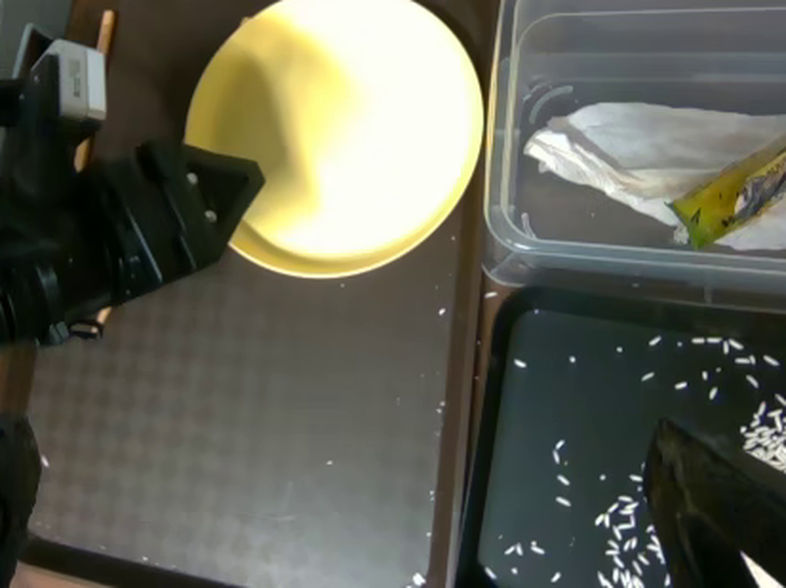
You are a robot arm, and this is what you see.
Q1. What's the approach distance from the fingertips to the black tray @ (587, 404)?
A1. approx. 19.3 cm

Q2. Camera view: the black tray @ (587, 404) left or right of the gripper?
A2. right

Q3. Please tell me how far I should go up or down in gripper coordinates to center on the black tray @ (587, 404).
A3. 14.4 cm down

